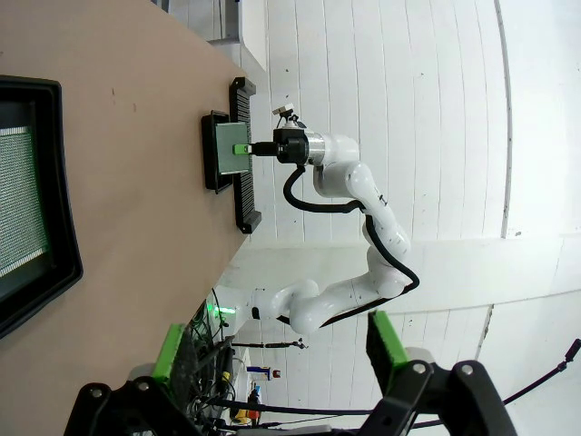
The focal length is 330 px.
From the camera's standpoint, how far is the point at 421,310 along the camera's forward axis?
7.255 ft

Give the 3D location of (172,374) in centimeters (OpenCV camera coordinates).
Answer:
(-4.4, 5.7, 10.9)

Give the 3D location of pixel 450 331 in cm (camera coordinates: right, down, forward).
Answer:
(127.2, 86.2, 227.7)

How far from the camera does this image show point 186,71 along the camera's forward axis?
0.58 meters

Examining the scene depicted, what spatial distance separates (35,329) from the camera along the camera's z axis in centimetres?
22.5

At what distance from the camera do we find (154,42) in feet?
1.45

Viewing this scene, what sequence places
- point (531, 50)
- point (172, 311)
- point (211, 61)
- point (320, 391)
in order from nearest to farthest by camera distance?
point (172, 311)
point (211, 61)
point (531, 50)
point (320, 391)

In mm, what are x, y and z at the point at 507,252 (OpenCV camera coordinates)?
(1626, 227, 2073)

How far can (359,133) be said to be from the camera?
6.586ft

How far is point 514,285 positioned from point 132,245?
2.66 m

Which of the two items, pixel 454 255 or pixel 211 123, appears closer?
pixel 211 123

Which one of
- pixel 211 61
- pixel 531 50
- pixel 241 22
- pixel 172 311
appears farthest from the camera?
pixel 531 50

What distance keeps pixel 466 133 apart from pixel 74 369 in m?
2.30

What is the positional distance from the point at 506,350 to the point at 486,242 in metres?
1.12

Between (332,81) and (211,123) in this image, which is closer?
(211,123)

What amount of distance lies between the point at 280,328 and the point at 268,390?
2.412 feet

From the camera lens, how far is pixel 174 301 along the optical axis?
543mm

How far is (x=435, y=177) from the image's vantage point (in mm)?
2003

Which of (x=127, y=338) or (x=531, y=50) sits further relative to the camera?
(x=531, y=50)

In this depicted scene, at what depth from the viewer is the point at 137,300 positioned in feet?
1.38

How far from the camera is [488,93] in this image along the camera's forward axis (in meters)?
1.85

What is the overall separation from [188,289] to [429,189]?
1835mm

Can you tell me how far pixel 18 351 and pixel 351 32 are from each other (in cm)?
224.8
